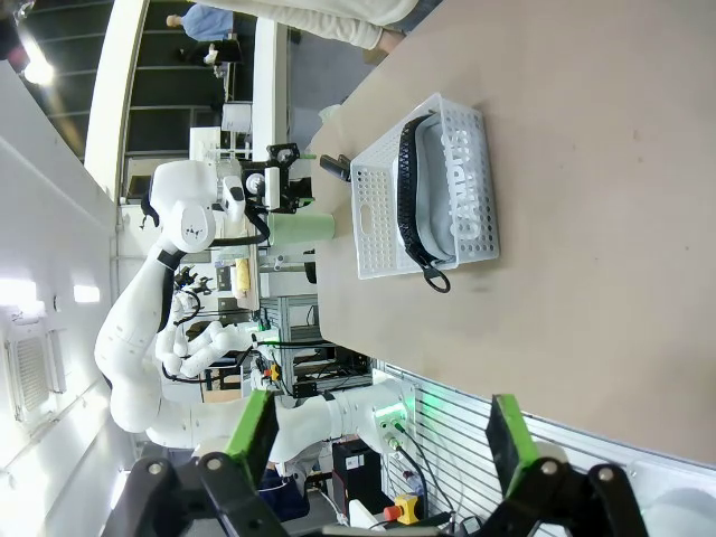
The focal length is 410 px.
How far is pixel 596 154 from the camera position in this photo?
1.126ft

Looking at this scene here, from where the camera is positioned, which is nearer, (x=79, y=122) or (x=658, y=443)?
(x=658, y=443)

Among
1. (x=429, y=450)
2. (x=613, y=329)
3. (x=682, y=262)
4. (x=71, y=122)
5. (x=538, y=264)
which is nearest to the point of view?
(x=682, y=262)

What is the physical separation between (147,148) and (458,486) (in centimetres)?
451.1

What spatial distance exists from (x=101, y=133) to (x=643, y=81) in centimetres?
477.4

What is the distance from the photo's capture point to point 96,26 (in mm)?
3401

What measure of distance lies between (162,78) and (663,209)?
4877 mm

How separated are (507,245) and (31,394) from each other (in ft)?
9.860

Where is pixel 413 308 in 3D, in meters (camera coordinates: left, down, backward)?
(-0.126, 0.055, -0.826)

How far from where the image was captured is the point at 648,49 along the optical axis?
0.813ft

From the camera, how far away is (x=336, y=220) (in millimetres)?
1043

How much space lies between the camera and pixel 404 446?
88.8 cm

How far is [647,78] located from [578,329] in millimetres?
277

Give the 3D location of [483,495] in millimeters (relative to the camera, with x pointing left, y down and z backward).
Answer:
(-234, 380, -632)

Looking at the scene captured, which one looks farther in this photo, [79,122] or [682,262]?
[79,122]

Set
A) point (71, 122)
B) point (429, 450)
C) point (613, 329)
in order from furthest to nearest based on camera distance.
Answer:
point (71, 122) > point (429, 450) > point (613, 329)

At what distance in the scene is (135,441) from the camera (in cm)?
394.5

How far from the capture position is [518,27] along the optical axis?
15.81 inches

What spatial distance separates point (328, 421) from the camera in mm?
859

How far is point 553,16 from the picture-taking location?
344 millimetres

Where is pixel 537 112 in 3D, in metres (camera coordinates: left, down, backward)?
(-0.214, -0.195, -0.411)

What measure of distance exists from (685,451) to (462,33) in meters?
0.596

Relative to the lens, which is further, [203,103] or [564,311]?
[203,103]
